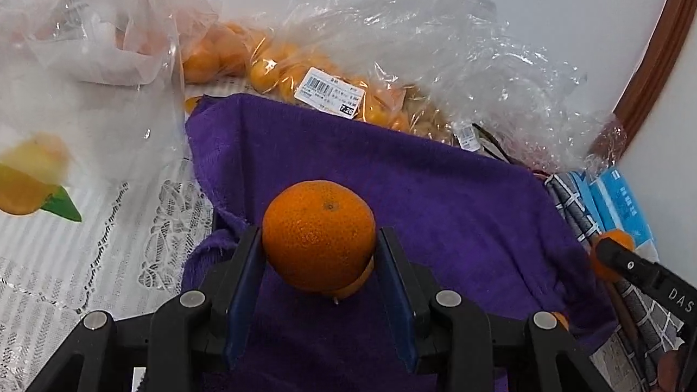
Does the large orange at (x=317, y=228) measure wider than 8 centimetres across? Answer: No
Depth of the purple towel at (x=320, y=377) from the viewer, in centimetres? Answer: 13.0
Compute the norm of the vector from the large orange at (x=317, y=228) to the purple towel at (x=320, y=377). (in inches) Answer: 3.3
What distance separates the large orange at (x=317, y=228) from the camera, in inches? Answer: 4.2
